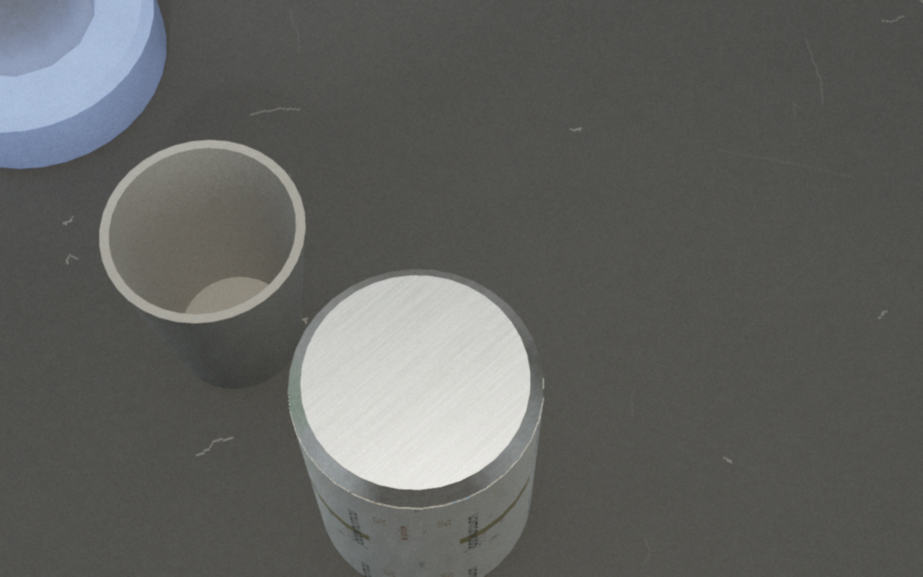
Weighing the cup near column 211, row 257 against pixel column 438, row 546 for camera distance, the nearer is pixel column 438, row 546.
Seen from the camera, pixel column 463, row 409 lies at a depth of 42.8 cm.
Taking depth into account, pixel column 378, row 189 and the can near column 419, row 423 are 17.6 cm apart.
